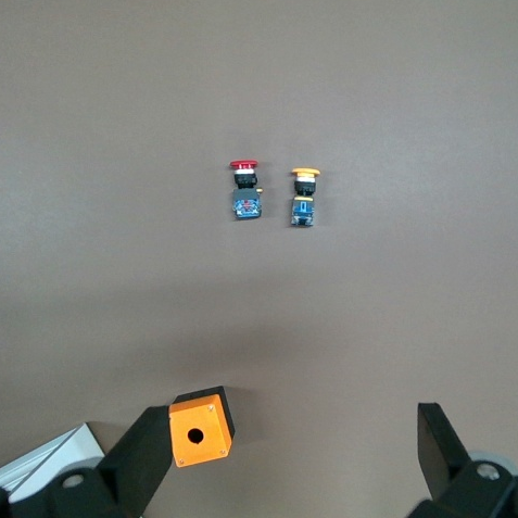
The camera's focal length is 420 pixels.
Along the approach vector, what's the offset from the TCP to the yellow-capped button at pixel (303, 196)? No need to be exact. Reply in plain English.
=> The approach-axis offset between the TCP and the yellow-capped button at pixel (303, 196) is 17 inches.
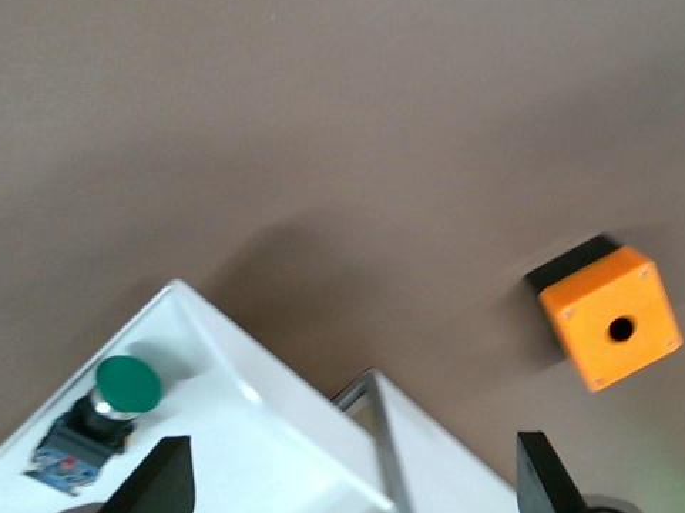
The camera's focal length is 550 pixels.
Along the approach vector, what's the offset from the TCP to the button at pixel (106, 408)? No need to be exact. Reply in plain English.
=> The approach-axis offset between the TCP and the button at pixel (106, 408) is 5 inches.
